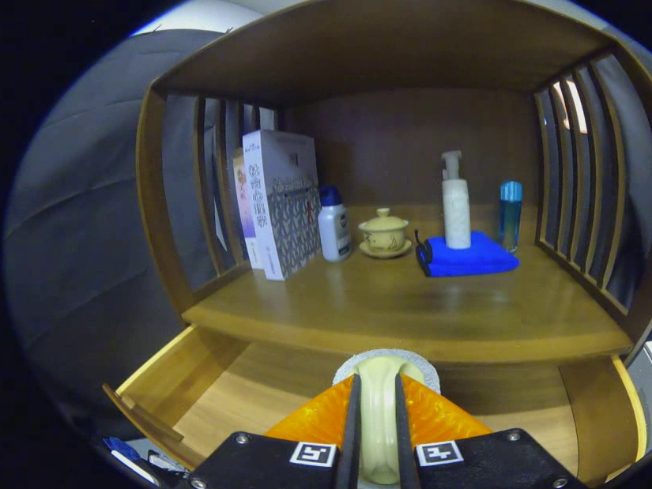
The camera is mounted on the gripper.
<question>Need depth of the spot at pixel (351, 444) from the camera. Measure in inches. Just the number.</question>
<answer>2.5</answer>
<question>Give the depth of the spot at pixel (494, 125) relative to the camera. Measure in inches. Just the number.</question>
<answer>14.2</answer>
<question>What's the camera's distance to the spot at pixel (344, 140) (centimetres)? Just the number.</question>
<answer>48.5</answer>
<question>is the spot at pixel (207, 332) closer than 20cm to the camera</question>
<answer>No</answer>
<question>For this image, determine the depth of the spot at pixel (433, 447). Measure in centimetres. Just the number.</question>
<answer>4.8</answer>
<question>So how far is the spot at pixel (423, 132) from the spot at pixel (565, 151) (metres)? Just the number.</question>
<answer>0.262</answer>
